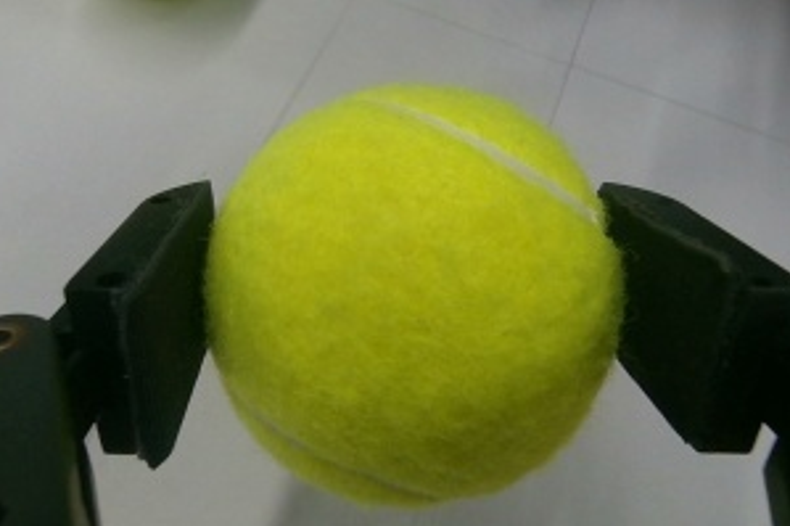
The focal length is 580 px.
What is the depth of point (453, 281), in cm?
6.2
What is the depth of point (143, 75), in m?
0.21
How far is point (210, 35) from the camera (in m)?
0.22
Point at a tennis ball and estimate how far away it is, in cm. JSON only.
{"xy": [416, 297], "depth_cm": 6.2}
